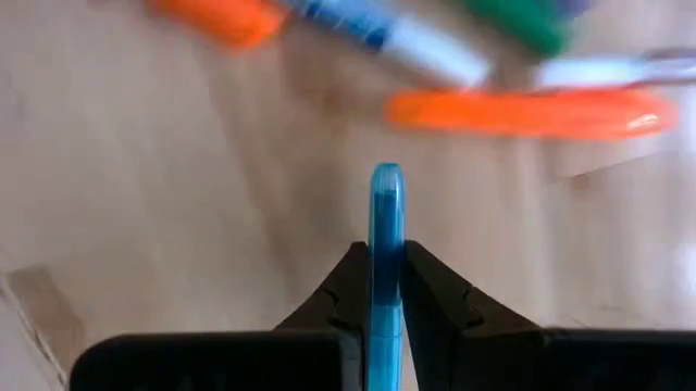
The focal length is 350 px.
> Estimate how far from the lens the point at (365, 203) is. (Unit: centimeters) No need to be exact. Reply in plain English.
The depth is 12 centimetres.
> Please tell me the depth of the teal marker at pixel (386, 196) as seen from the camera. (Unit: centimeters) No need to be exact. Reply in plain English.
Depth: 10 centimetres.
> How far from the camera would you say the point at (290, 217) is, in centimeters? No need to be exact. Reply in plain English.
It's about 12 centimetres away.
